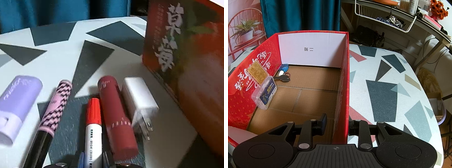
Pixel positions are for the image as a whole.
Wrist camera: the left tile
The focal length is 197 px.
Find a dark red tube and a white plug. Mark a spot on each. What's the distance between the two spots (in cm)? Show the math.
Dark red tube: pixel (117, 121), depth ~ 16.5 cm
White plug: pixel (139, 103), depth ~ 16.6 cm
Difference in the image plane ~ 2.5 cm
Depth difference = 16.6 - 16.5 = 0.1 cm
Straight-line distance = sqrt(difference in the image plane**2 + depth difference**2) = sqrt(2.5**2 + 0.1**2) = 2.5 cm
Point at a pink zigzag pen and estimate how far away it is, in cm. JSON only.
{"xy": [54, 116], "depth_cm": 18.3}
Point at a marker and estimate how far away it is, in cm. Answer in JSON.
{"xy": [93, 142], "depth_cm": 15.0}
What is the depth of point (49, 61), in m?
0.27
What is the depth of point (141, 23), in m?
0.40
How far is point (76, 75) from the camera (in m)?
0.25
